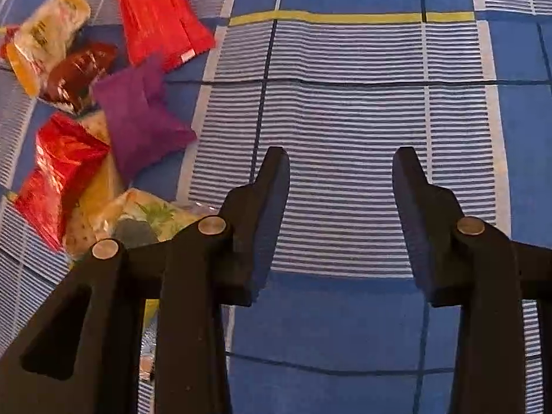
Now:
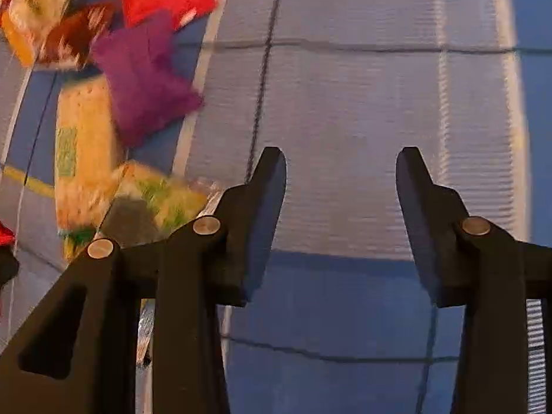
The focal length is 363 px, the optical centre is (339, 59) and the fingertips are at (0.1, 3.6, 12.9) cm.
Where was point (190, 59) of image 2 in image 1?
[190, 97]
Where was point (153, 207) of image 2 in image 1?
[155, 228]
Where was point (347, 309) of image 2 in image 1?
[343, 325]
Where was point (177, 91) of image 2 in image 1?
[177, 127]
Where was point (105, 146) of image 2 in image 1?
[107, 177]
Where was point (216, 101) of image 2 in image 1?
[215, 137]
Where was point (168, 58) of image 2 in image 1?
[169, 96]
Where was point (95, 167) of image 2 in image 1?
[98, 196]
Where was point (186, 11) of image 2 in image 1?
[186, 50]
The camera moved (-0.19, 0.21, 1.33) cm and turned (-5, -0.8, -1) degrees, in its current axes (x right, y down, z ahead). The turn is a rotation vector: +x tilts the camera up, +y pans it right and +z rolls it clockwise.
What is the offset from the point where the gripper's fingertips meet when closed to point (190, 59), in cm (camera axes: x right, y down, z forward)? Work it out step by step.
Match in image 1: (190, 97)
Lens distortion: small
Without the rotation = (190, 97) rotated by (5, 0.8, 1) degrees = (196, 63)
Shift in x = 196 - 190 = 6 px, too small to triangulate
Depth by eye ≈ 20.3 cm
Right of the camera ≈ -8.9 cm
Down from the camera ≈ 0.0 cm
From the fingertips = (right, down, depth) - fingertips = (-8.9, 0.0, 20.3) - (0.1, 3.6, 12.9) = (-9.0, -3.6, 7.4) cm
Between the fingers? no
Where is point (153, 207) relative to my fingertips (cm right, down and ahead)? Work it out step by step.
Match in image 1: (155, 228)
Lens distortion: too large to triangulate
Depth by eye ≈ 13.8 cm
Right of the camera ≈ -8.4 cm
Down from the camera ≈ 6.7 cm
From the fingertips = (right, down, depth) - fingertips = (-8.4, 6.7, 13.8) - (0.1, 3.6, 12.9) = (-8.5, 3.1, 0.9) cm
Between the fingers? no
